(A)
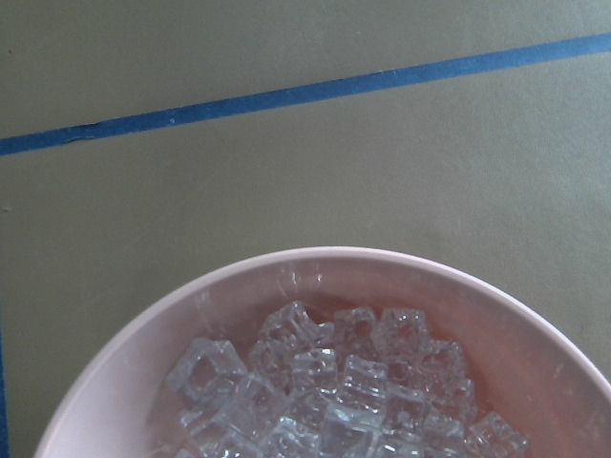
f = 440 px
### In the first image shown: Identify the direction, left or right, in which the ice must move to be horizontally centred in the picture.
right

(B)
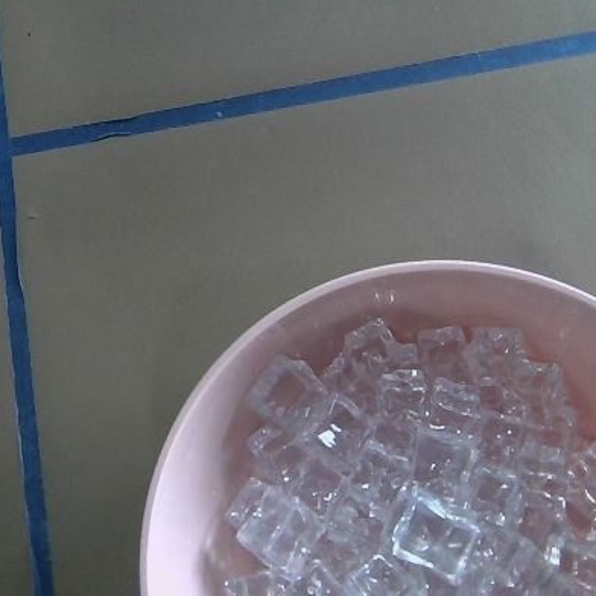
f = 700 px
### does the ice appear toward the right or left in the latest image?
right

